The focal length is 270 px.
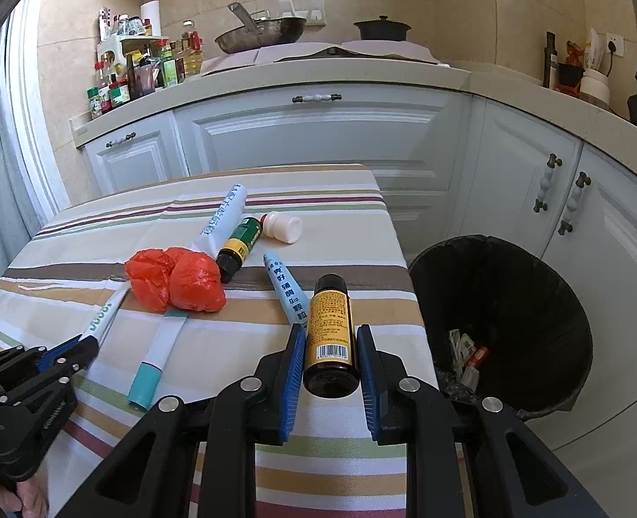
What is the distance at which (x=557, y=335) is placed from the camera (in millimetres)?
262

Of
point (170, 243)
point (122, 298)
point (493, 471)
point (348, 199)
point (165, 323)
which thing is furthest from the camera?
point (348, 199)

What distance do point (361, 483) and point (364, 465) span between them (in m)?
0.010

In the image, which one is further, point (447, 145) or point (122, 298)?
point (447, 145)

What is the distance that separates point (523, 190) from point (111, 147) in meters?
1.109

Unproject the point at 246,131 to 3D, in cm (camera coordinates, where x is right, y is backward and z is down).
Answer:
(-19.2, -64.6, -33.5)

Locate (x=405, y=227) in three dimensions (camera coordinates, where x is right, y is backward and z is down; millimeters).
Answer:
(281, -846, -103)

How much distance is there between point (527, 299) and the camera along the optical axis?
0.326m

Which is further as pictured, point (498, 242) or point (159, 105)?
point (159, 105)

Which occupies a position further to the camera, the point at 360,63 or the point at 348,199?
the point at 360,63

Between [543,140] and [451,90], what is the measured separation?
0.312 metres

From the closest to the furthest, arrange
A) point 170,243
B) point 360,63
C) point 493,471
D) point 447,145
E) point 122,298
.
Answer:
point 493,471 → point 122,298 → point 170,243 → point 360,63 → point 447,145

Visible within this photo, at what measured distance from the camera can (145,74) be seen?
0.573 metres

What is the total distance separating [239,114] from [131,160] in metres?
0.382

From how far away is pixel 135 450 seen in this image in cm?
4.5

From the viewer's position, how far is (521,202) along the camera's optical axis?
450 mm

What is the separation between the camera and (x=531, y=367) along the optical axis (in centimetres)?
29.0

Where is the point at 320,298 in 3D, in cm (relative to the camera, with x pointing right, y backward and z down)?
(0.1, -13.4, 2.0)

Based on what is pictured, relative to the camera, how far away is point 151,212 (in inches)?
13.56

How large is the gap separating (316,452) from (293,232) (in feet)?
0.601

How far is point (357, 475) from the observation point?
10.3 cm

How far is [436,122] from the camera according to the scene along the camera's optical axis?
62.0cm

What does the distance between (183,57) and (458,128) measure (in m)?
0.960
